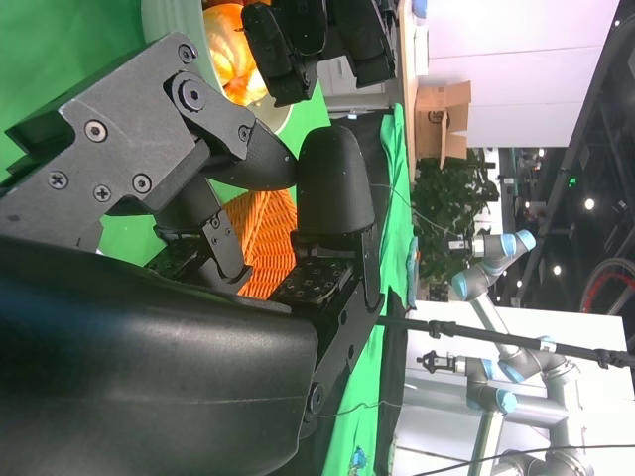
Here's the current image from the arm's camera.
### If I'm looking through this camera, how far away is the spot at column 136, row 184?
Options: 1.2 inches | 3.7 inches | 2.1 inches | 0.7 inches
3.7 inches

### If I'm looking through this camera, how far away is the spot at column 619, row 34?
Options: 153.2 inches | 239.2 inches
153.2 inches

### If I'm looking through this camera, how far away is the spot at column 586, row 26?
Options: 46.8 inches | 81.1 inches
81.1 inches

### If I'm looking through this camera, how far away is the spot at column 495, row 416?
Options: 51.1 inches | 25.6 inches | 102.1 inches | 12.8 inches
51.1 inches

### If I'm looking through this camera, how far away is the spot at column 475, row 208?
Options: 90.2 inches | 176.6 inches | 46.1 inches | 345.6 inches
176.6 inches

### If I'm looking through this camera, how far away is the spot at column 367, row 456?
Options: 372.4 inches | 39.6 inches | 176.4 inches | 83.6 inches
39.6 inches

